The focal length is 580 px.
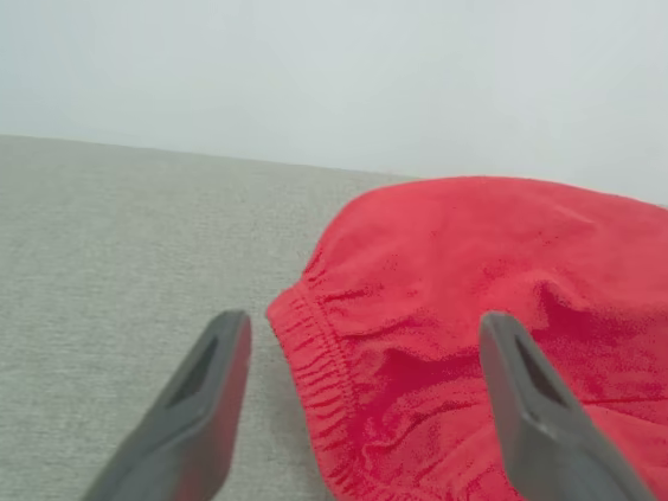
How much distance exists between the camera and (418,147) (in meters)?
0.635

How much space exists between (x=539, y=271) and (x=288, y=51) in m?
0.424

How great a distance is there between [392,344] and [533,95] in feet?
1.677

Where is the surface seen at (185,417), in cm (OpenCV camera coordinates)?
(-2.1, 2.4, 8.1)

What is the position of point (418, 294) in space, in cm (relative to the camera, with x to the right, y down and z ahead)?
(2.9, 1.5, 19.6)

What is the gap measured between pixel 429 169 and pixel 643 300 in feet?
1.449

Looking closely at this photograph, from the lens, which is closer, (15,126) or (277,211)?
(277,211)

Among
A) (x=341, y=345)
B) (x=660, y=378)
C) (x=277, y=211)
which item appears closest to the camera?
(x=341, y=345)

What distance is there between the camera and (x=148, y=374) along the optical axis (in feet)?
0.731

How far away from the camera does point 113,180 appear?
366 mm

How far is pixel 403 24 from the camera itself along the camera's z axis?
1.889ft

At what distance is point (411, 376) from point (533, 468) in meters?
0.114

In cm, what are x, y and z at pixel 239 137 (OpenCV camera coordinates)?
(-9.7, -11.6, 61.5)

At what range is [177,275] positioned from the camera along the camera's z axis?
27.9cm

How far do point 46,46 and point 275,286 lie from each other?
424mm

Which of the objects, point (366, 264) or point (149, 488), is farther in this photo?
point (366, 264)

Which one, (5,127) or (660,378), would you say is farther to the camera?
(5,127)

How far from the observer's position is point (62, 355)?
0.227 meters

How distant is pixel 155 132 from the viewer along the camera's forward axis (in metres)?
0.604

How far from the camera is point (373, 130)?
624 millimetres

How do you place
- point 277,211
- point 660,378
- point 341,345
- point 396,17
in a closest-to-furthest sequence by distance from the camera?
point 341,345 < point 660,378 < point 277,211 < point 396,17

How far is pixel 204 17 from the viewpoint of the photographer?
0.560m

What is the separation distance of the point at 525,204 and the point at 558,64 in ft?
1.407
